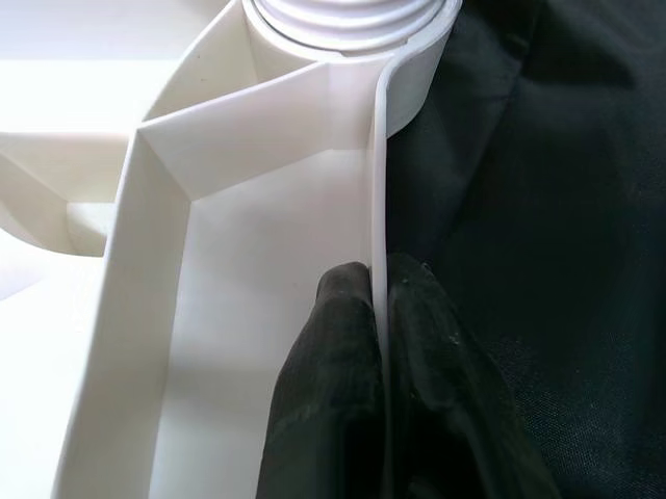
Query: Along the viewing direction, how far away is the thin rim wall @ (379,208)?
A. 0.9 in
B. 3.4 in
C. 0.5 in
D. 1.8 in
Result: B.
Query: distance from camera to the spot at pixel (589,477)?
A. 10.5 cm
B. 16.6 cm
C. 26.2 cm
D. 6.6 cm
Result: A.
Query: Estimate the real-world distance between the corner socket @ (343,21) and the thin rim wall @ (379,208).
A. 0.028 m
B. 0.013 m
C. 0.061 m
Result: C.
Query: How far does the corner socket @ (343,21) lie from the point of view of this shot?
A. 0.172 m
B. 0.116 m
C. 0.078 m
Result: B.
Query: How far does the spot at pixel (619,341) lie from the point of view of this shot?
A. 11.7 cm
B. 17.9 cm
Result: A.
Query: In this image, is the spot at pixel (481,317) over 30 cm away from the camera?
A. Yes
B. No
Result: B.
